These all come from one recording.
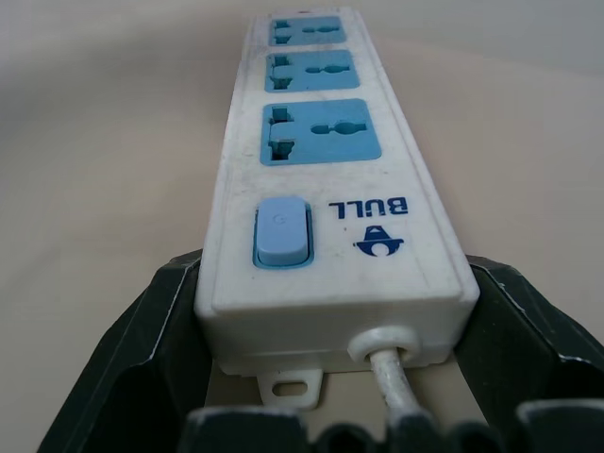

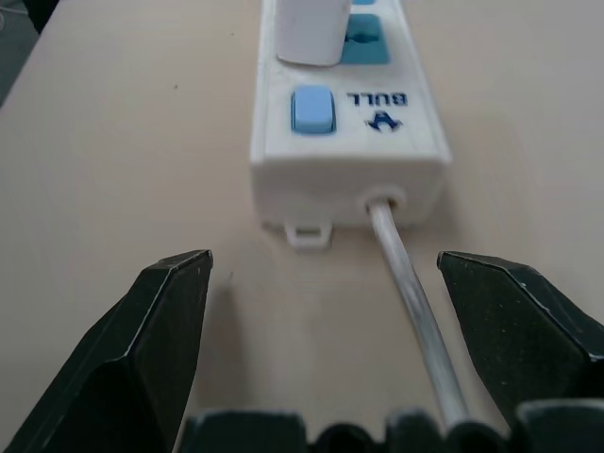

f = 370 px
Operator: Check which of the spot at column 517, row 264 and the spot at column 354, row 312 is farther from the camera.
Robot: The spot at column 354, row 312.
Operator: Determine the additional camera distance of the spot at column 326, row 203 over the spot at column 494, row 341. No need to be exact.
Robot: 4 centimetres.
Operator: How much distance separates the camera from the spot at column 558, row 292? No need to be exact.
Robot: 7 centimetres.
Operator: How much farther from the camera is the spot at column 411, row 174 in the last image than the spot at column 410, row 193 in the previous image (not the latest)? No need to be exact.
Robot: 2 centimetres.
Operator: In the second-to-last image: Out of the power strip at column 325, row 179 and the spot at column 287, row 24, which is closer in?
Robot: The power strip at column 325, row 179.
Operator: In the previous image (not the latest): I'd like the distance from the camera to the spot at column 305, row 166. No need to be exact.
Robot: 10 centimetres.
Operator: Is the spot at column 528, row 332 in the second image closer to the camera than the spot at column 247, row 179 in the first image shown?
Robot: Yes.
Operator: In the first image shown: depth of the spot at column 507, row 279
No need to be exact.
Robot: 7 centimetres.
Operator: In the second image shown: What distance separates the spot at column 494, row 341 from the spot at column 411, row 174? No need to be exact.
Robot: 5 centimetres.
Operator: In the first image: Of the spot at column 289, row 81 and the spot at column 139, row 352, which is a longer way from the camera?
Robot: The spot at column 289, row 81.
